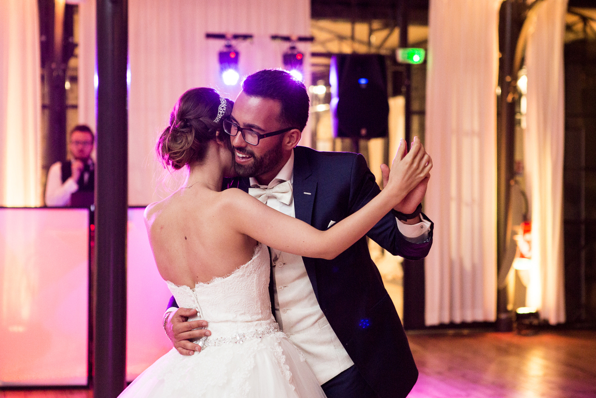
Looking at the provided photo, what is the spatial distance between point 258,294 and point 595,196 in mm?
5085

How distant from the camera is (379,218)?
1400 millimetres

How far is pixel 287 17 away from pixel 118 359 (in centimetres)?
380

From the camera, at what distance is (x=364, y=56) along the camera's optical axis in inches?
186

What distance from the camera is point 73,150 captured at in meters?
4.69

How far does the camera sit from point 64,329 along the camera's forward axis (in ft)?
11.4

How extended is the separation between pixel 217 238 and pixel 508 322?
15.1 ft

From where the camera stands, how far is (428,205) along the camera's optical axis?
5113 millimetres

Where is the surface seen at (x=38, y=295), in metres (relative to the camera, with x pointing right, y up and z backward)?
(-1.70, -0.63, -3.45)

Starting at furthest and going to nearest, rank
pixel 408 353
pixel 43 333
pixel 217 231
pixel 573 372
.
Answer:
pixel 573 372 → pixel 43 333 → pixel 408 353 → pixel 217 231

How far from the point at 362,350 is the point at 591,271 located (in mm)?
4798

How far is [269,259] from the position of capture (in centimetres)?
166

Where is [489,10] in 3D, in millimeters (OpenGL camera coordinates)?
(1886, 1849, -5176)

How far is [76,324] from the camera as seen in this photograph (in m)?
3.47

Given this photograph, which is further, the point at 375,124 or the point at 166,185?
the point at 375,124

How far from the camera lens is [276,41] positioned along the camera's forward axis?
16.8 feet

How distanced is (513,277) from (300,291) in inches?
166

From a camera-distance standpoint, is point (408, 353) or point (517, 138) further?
point (517, 138)

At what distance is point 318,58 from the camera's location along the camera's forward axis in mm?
5273

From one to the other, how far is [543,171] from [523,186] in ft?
0.79

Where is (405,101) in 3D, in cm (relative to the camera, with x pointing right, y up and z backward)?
(108, 98, -529)

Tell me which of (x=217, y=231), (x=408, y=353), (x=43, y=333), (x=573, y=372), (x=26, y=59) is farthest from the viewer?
(x=26, y=59)

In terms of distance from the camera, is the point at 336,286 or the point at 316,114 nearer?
the point at 336,286
